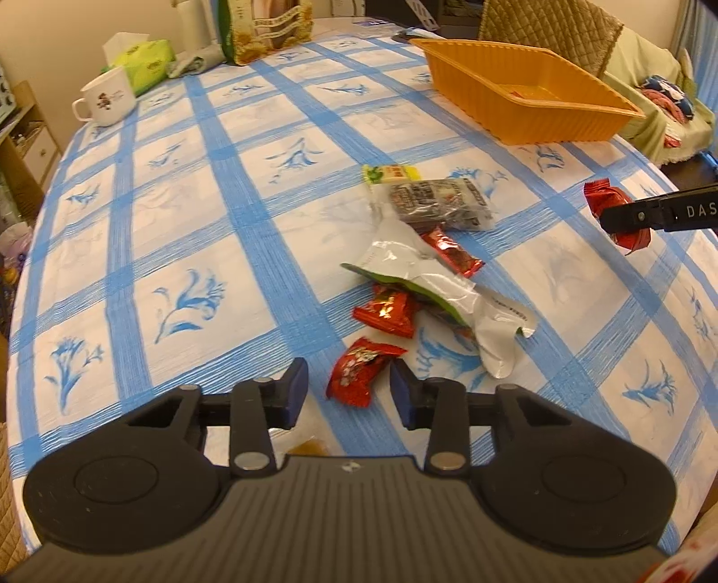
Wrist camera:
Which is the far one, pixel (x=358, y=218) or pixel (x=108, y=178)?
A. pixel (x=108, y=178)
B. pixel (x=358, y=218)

A

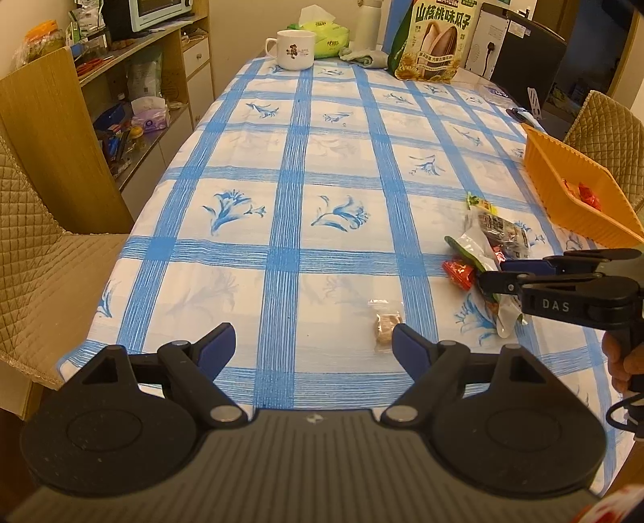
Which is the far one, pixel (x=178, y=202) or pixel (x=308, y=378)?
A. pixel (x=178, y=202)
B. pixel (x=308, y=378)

A

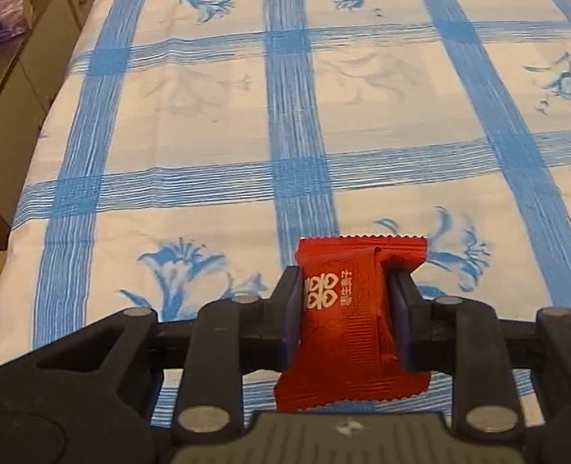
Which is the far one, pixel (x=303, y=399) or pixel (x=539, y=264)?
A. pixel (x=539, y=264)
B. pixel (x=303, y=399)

A

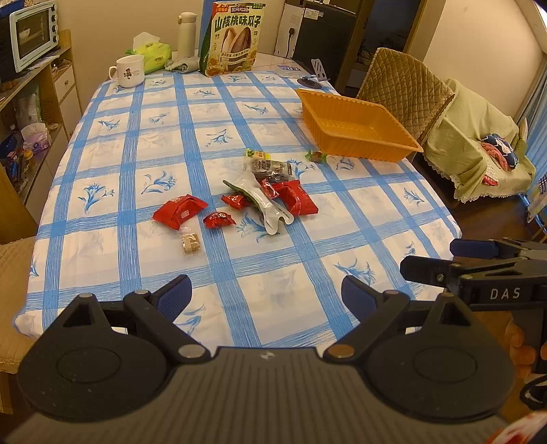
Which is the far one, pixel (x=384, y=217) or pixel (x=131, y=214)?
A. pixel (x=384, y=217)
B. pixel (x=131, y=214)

A

